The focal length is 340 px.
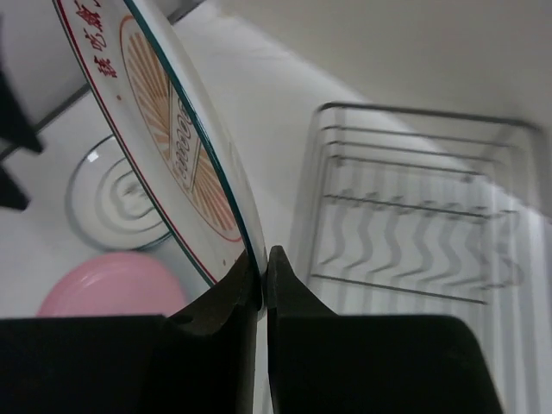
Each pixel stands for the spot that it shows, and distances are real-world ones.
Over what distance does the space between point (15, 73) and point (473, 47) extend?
67.8 centimetres

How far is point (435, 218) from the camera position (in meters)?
0.45

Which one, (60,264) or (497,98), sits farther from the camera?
(60,264)

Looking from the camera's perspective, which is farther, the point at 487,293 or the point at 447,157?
the point at 447,157

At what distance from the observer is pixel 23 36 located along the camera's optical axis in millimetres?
541

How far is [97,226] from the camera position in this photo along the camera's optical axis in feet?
1.62

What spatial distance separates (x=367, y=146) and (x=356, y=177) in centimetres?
5.2

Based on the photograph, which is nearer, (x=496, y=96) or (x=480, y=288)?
(x=496, y=96)

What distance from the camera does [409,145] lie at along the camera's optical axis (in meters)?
0.49

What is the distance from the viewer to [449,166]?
0.47 metres

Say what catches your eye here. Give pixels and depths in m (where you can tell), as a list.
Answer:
- plate (172, 147)
- rack (415, 216): 0.455 m

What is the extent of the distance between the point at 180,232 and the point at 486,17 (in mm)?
333

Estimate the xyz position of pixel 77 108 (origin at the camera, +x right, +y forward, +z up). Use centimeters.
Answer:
(-34.6, 58.2, 17.5)

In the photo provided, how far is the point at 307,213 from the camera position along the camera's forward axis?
1.546ft

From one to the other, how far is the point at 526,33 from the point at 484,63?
48mm

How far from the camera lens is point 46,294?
466 mm

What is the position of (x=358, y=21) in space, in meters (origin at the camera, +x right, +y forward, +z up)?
(0.101, 0.424, 0.235)

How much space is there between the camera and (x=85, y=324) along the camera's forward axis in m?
0.03
